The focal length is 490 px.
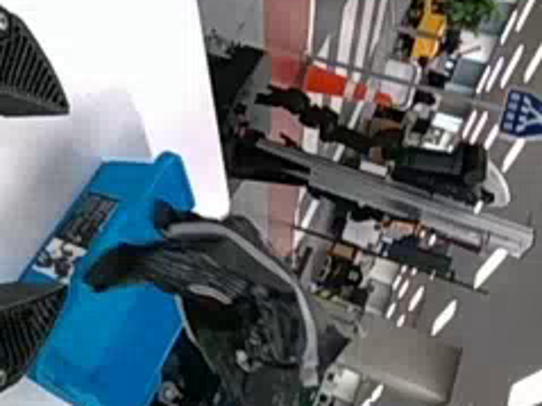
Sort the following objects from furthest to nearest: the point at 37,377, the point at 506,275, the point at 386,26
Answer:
the point at 386,26, the point at 506,275, the point at 37,377

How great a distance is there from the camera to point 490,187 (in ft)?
6.621

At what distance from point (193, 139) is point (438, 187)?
1496 millimetres

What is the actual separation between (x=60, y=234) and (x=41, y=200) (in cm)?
3.7

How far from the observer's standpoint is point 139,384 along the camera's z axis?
61.9cm

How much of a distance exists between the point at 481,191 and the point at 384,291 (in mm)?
7751

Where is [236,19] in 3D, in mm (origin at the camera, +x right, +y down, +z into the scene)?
(-182, -955, 2533)

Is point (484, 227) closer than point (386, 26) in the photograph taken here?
Yes

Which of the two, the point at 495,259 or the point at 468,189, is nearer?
the point at 468,189

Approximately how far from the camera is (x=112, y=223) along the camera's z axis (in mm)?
415

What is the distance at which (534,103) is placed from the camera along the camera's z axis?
11.928 ft

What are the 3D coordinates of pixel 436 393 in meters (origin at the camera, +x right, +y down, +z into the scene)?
(2.112, 2.462, 6.527)

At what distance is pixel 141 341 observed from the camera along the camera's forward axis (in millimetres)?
645

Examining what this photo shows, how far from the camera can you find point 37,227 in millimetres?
421

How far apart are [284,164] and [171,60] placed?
5.200ft

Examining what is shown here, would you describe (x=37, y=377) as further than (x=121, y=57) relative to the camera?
No

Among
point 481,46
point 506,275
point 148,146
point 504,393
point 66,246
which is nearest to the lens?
point 66,246

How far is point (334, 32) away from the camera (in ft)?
15.513

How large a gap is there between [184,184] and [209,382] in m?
2.964

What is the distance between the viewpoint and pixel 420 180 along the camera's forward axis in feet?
6.451

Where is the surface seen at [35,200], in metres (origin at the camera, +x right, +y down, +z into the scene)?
(-0.204, -0.002, 0.407)

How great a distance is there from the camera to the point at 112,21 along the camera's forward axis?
42.6cm

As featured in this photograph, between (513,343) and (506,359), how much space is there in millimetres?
178
